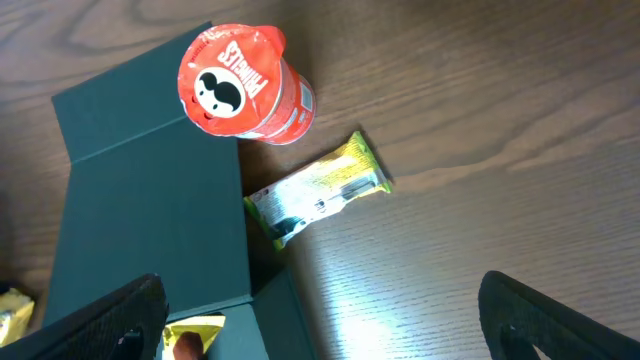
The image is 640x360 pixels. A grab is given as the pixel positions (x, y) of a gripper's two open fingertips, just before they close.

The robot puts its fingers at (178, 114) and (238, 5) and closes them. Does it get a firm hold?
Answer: No

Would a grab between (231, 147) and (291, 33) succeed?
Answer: Yes

